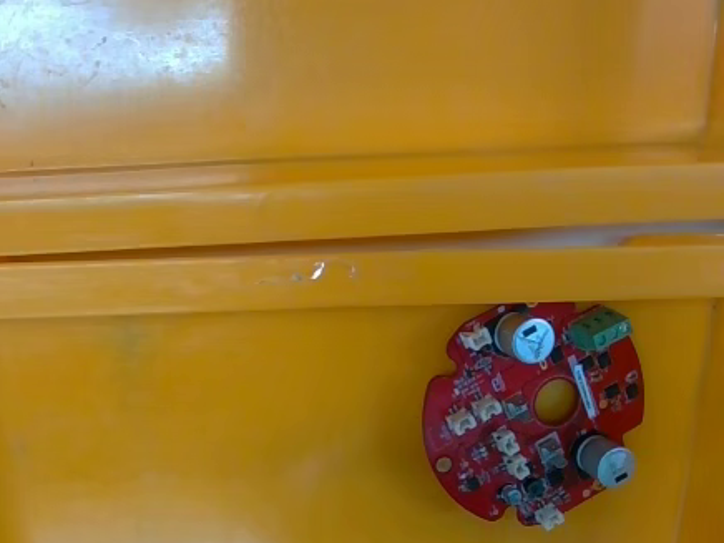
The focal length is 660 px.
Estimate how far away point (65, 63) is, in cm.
21.5
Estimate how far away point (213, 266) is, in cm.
17.3
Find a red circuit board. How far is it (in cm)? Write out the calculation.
Location: (474, 470)
Endpoints: (473, 511), (585, 308)
Size in pixels = √((585 - 473)² + (511 - 308)²) = 232 px
Physical size ≈ 8.8 cm
Depth = focal length × physical size / size in pixels = 660 × 8.8 / 232 = 25.0 cm
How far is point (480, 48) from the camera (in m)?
0.218
